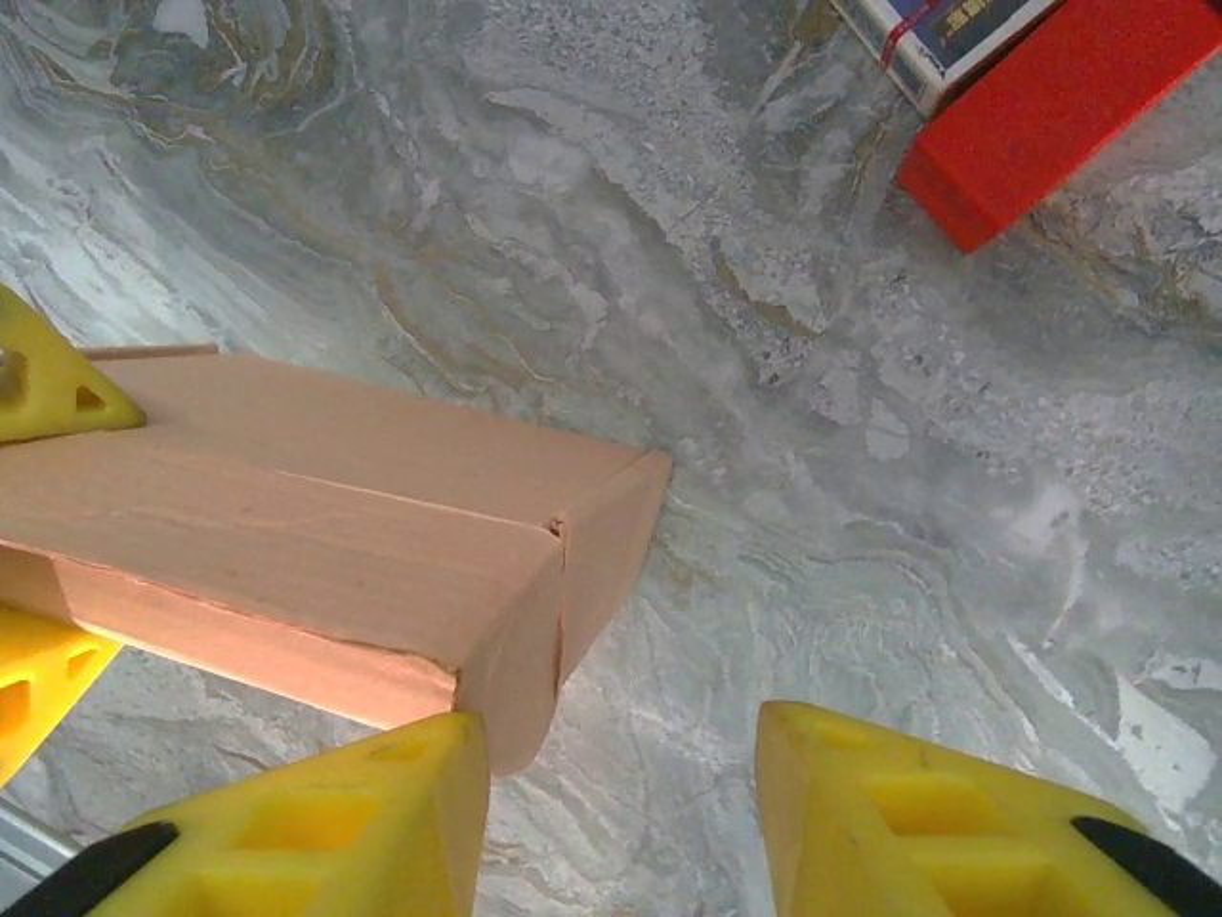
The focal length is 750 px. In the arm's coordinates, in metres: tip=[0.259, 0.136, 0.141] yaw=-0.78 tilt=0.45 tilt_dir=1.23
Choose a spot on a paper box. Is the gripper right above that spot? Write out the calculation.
Paper box: pixel (375, 554)
Where the gripper would land: (707, 563)
Offset right in the picture ~ -0.042 m
Offset up in the picture ~ 0.021 m
Picture right, in the arm's axes = (cos(yaw), sin(yaw)) = (cos(-0.78), sin(-0.78)) = (0.711, -0.703)
Picture up, in the arm's axes = (-sin(yaw), cos(yaw)) = (0.703, 0.711)
Move = offset right * picture right + offset up * picture up = -0.042 * (0.711, -0.703) + 0.021 * (0.703, 0.711) = (-0.015, 0.044) m
Goal = tip + move = (0.259, 0.136) + (-0.015, 0.044) = (0.244, 0.180) m
Length of the move = sqrt((-0.015)**2 + 0.044**2) = 0.046 m
Lined up (within 0.02 m)? 0.046 >= 0.02, so no
